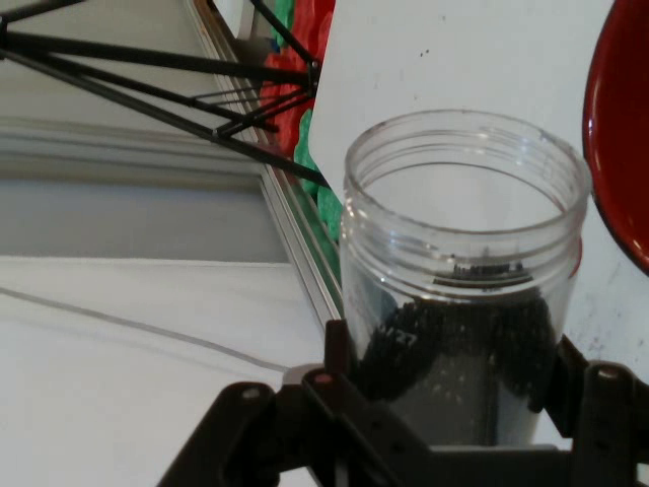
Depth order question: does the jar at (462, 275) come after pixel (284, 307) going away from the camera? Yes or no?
No
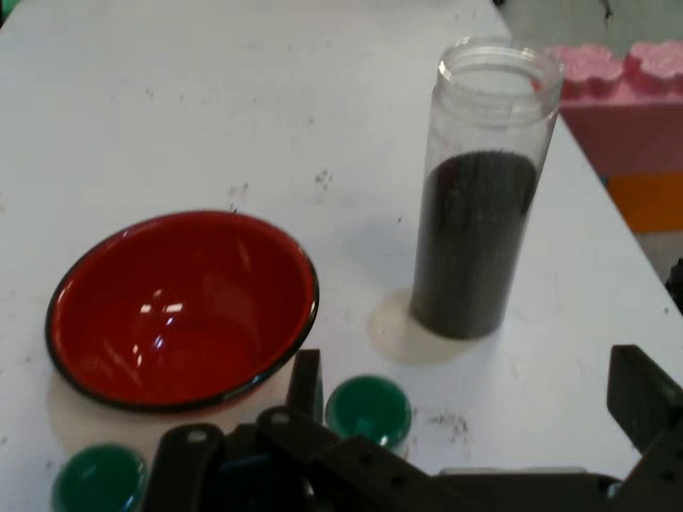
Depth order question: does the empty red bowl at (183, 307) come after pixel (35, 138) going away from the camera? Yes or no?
No
